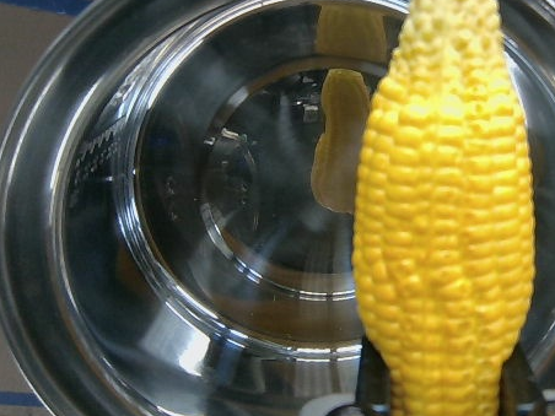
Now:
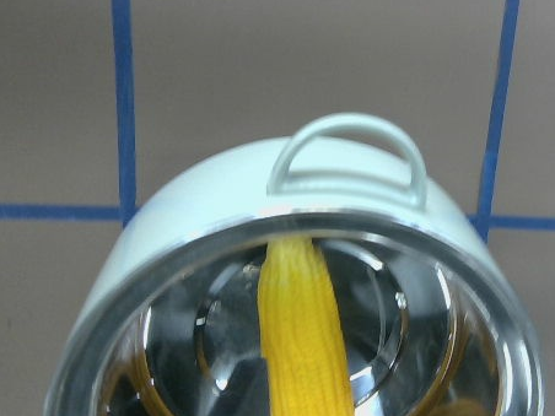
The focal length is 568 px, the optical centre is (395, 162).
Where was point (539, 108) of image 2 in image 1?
out of view
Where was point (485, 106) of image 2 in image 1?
out of view
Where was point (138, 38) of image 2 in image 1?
out of view
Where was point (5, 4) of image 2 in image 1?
out of view
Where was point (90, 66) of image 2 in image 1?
out of view
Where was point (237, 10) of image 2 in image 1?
out of view
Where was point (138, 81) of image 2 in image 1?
out of view
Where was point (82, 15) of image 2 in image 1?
out of view
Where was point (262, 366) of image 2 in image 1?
on the gripper
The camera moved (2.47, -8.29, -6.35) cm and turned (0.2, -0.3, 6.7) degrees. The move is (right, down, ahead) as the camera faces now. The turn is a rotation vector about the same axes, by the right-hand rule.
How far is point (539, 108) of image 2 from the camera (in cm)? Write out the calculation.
Same point in image 1: out of view, so can't triangulate
Depth by eye ≈ 39.2 cm
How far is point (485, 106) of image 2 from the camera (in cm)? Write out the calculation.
Same point in image 1: out of view, so can't triangulate
Depth by eye ≈ 38.4 cm
